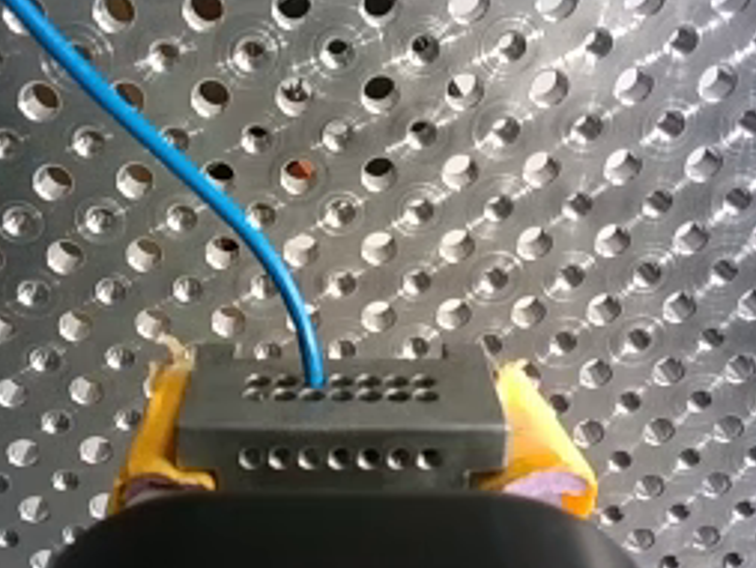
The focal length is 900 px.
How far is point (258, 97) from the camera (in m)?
0.21
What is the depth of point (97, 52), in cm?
20.7
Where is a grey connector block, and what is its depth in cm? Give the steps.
Pixel: (398, 428)
Edges: (180, 417), (503, 417)
Span in the image = 503 - 180 = 323 px
Physical span ≈ 4.1 cm
Distance from the camera = focal length * physical span / span in the image = 900 * 4.1 / 323 = 11.4 cm
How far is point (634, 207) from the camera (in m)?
0.23
